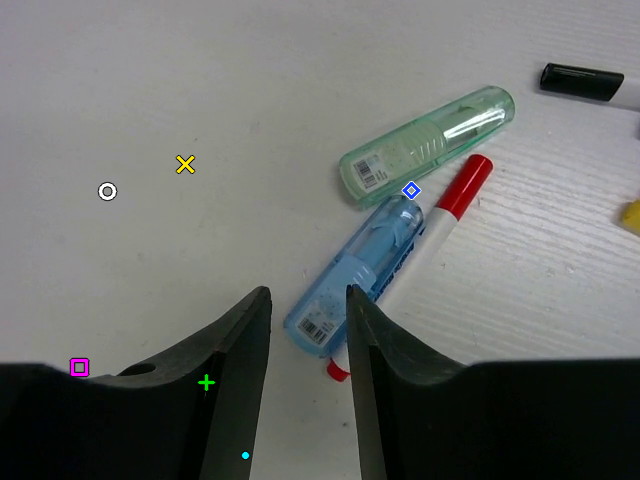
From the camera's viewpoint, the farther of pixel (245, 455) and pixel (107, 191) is pixel (107, 191).
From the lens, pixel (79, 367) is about 21.5 cm away.
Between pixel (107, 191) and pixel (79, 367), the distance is 9.9 cm.
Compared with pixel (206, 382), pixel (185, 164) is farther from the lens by 14.8 cm.
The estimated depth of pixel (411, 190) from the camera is 19.6 cm.
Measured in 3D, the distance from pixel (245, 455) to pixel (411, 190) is 14.2 cm.
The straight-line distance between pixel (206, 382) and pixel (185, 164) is 17.1 cm.
